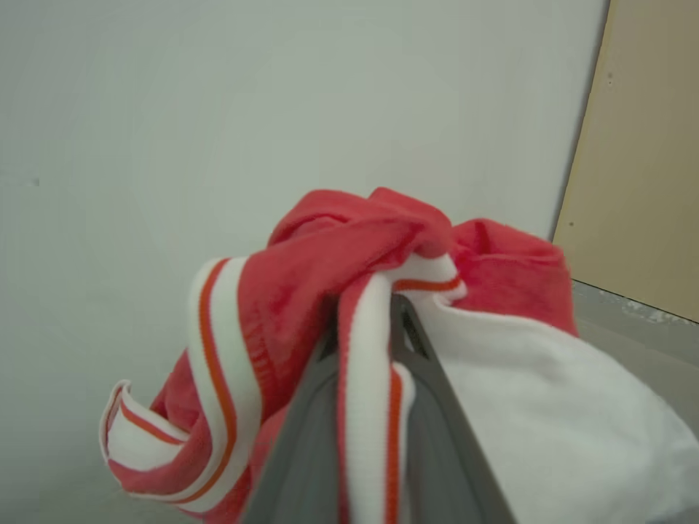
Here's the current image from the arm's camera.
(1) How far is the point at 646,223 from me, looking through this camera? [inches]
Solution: I'd estimate 33.5 in.
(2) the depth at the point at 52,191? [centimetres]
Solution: I'd say 41.1 cm.
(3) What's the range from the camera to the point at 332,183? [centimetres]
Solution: That's 61.3 cm.
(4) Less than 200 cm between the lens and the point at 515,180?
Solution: yes
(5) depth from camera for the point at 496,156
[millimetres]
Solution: Roughly 839 mm from the viewpoint.
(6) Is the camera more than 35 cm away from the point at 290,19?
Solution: yes
